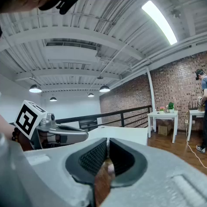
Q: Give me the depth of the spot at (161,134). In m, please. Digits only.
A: 1.53
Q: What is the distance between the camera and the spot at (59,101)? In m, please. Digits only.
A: 4.84
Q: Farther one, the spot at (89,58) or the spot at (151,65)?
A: spot at (151,65)
